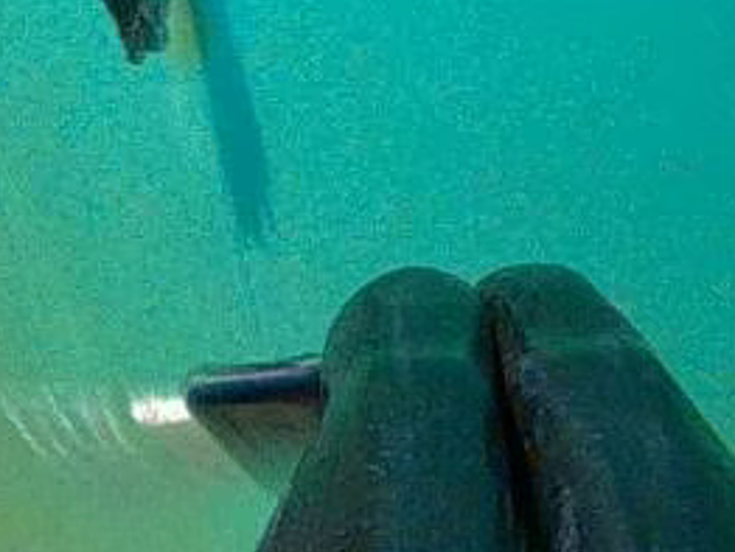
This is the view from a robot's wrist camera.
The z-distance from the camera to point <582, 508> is 6.7 cm.
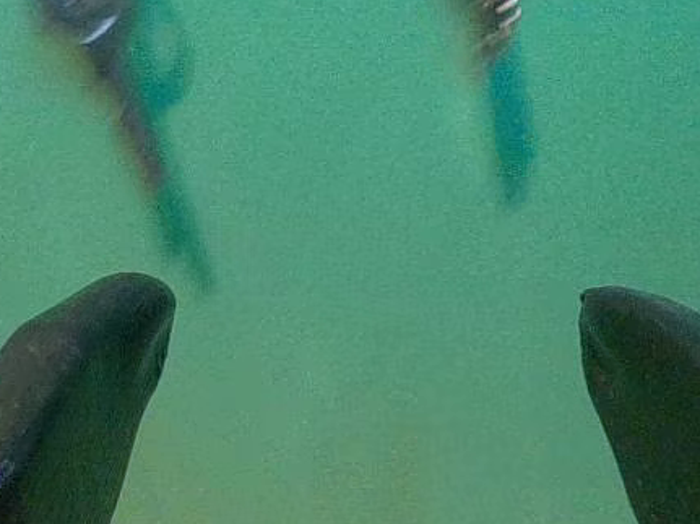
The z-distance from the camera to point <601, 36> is 17.7 cm.
